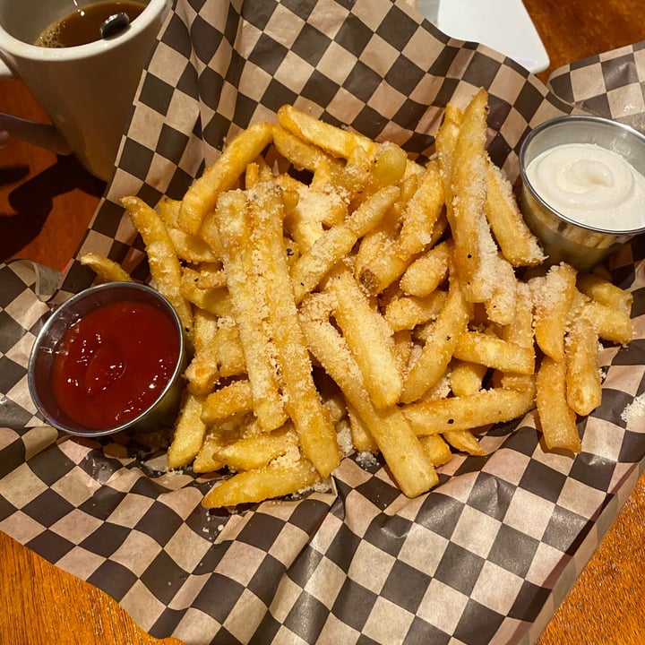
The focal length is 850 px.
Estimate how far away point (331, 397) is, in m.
0.338
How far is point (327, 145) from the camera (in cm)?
34.8
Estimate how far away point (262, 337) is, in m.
0.307
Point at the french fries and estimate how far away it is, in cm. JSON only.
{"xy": [365, 309], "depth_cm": 31.2}
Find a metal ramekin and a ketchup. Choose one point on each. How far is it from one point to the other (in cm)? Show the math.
Metal ramekin: pixel (55, 336), depth ≈ 33.8 cm
Ketchup: pixel (114, 363), depth ≈ 33.5 cm
Difference in the image plane ≈ 2.6 cm
Depth difference = 33.8 − 33.5 = 0.3 cm
Distance = √(difference in the image plane² + depth difference²) = √(2.6² + 0.3²) = 2.6 cm
